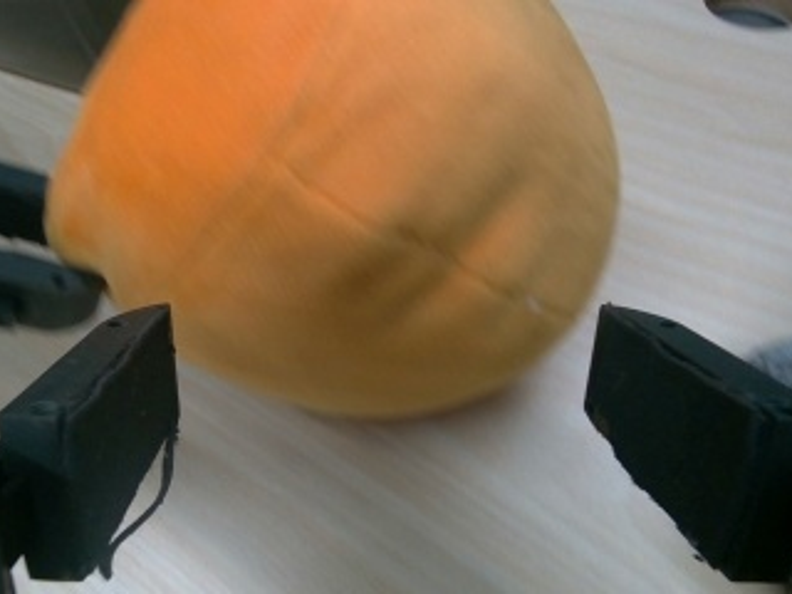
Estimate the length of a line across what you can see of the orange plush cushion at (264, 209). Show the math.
Real span ≈ 14.2 cm
Endpoints: (48, 209), (615, 209)
Span in the image = 615 - 48 = 567 px
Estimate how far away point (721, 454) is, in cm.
6.7
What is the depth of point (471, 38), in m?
0.108
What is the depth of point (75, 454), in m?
0.063
